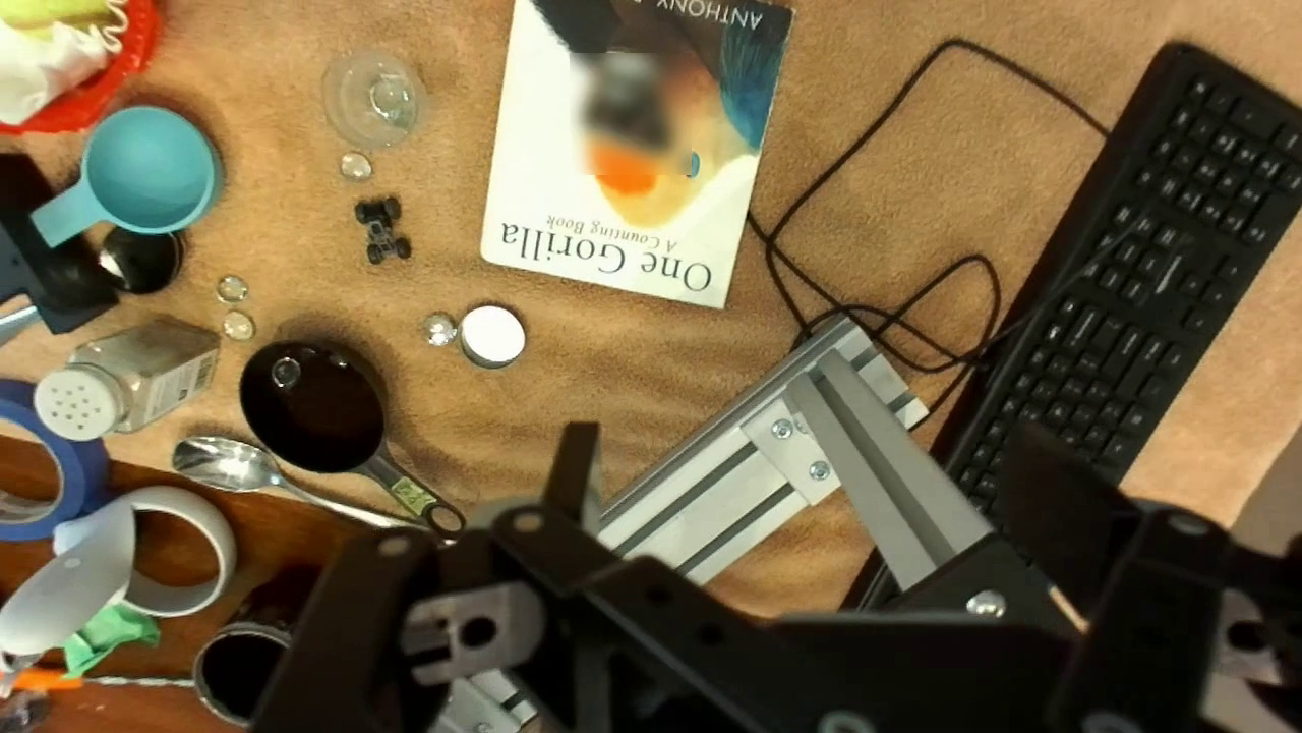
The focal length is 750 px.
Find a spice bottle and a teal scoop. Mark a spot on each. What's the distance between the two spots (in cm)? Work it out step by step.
Spice bottle: at (164, 377), depth ≈ 43.4 cm
Teal scoop: at (153, 168), depth ≈ 45.4 cm
Offset in the image plane ≈ 12.8 cm
Depth offset = 45.4 - 43.4 = 2.0 cm
Total distance = √(offset in the image plane² + depth offset²) = √(12.8² + 2.0²) = 13.0 cm
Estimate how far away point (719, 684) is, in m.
0.07
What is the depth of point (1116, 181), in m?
0.48
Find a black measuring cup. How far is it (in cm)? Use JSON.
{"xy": [313, 412], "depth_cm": 50.8}
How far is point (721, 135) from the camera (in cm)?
45.6
